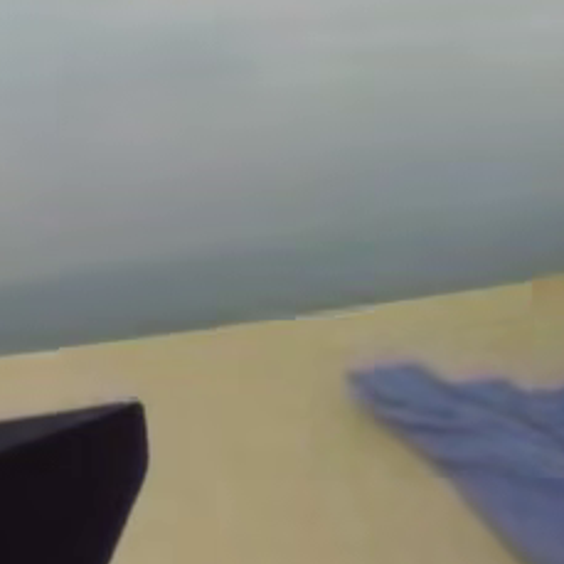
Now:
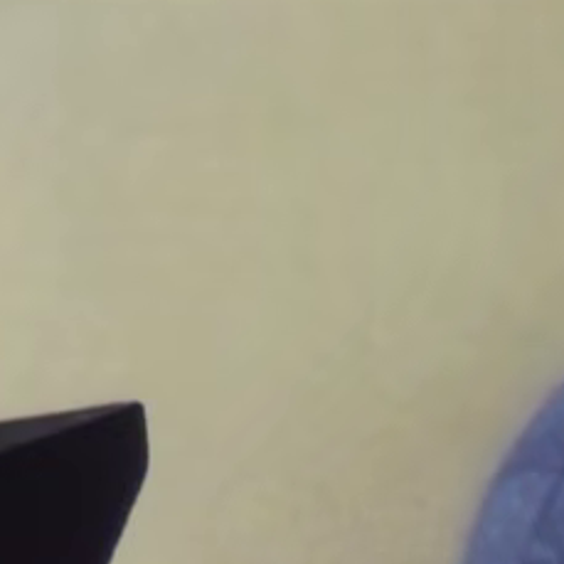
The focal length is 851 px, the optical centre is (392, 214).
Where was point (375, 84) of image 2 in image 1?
[276, 553]
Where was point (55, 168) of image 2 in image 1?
out of view
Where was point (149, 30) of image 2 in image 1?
hidden
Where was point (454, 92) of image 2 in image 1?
out of view
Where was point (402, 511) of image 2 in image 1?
out of view
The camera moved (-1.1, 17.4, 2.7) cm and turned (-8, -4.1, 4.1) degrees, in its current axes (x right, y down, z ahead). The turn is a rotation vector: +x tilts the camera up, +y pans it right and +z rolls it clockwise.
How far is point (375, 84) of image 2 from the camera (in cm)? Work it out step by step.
Same point in image 1: (276, 553)
Lens distortion: too large to triangulate
Depth ~ 39.2 cm
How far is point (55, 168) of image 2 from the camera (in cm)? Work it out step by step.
Same point in image 1: out of view, so can't triangulate
Depth ~ 37.4 cm
